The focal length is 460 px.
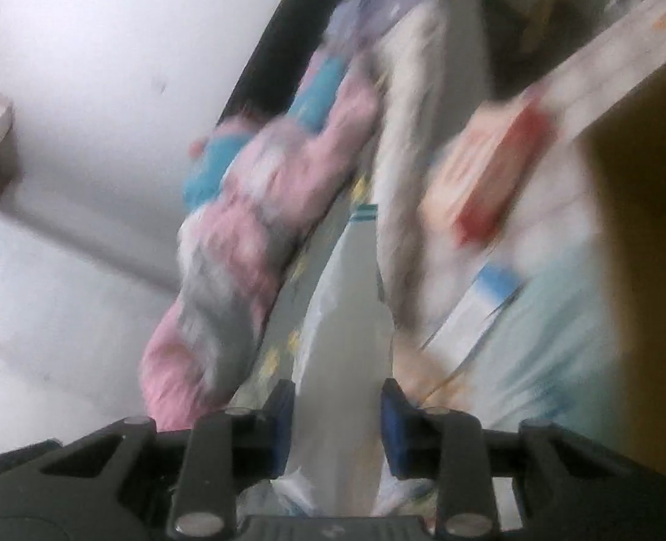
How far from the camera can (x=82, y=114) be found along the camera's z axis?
2.71 meters

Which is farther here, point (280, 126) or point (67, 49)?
point (67, 49)

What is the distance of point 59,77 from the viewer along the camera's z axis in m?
2.45

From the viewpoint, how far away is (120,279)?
10.122 feet

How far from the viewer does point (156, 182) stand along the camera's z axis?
10.515 ft

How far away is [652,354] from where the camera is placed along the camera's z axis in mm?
196

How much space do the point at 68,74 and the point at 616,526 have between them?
3.24 metres

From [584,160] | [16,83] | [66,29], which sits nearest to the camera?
[584,160]

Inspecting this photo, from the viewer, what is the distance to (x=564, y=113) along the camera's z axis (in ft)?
1.54

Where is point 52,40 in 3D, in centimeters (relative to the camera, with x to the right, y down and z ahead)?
(-174.4, -145.2, 219.4)

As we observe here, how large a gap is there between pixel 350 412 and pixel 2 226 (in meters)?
3.64

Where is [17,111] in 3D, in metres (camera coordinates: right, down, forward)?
(-2.469, -1.273, 2.798)

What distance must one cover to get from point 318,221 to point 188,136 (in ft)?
6.47

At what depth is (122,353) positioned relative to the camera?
2.86 metres

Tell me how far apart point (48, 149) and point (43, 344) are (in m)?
1.61

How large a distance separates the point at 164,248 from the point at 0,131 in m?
1.84

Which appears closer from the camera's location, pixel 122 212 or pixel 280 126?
pixel 280 126

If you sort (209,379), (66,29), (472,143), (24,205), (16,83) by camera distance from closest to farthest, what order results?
(472,143) < (209,379) < (66,29) < (16,83) < (24,205)

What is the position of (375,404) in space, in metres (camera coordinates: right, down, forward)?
(0.012, 0.037, 0.122)

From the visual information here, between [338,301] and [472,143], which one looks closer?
[338,301]

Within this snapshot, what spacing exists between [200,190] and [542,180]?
174.7 centimetres

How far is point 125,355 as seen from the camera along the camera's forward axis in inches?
112.71

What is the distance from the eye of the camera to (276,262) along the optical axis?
1.22 metres
